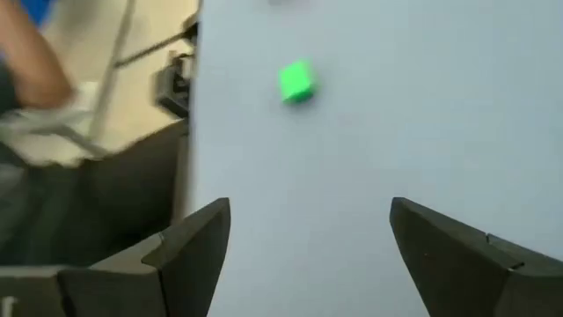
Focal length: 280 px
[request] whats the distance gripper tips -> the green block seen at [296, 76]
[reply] 8.2 inches, roughly.
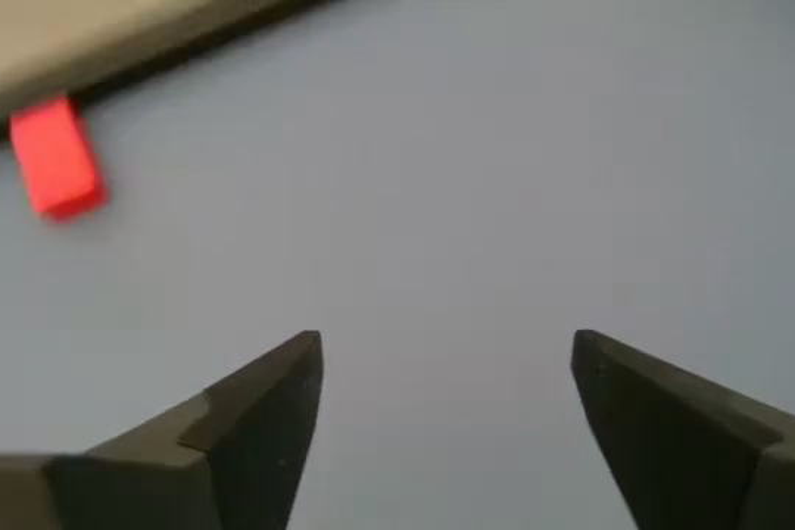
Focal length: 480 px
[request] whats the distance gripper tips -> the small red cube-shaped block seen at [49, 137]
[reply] 9.6 inches, roughly.
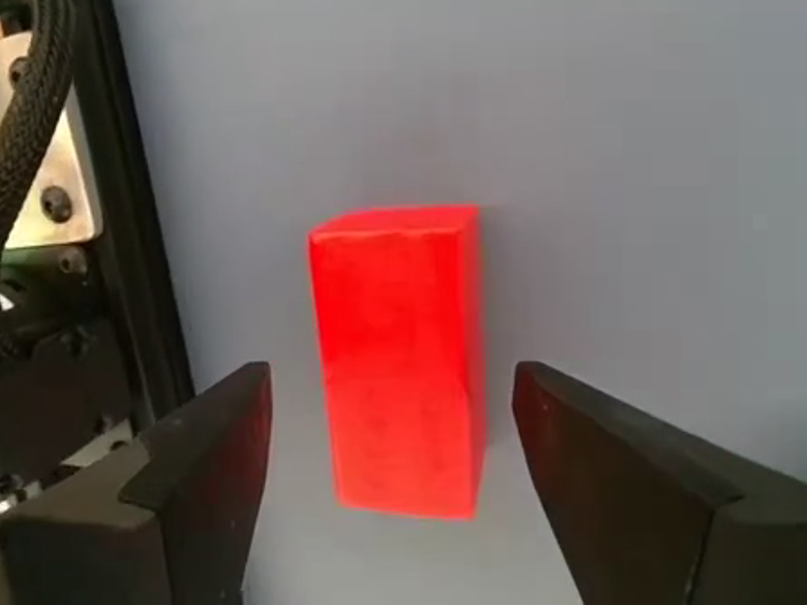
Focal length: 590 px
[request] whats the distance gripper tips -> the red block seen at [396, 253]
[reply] 1.0 inches, roughly.
